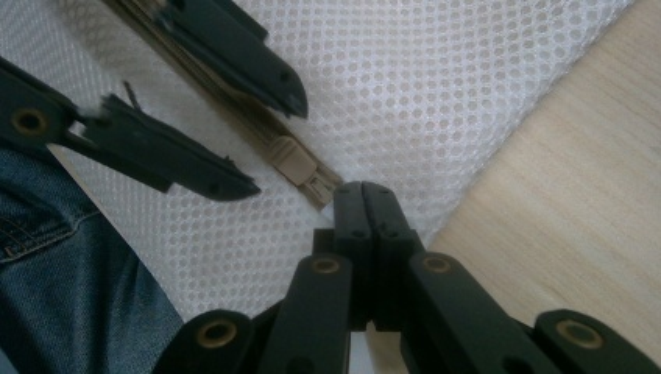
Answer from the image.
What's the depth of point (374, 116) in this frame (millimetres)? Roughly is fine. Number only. 109
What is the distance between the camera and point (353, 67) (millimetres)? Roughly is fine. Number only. 113
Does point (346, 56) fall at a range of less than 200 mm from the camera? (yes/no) yes
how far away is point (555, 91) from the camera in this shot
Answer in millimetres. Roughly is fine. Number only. 103
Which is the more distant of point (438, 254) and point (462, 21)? point (462, 21)
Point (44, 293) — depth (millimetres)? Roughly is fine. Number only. 187
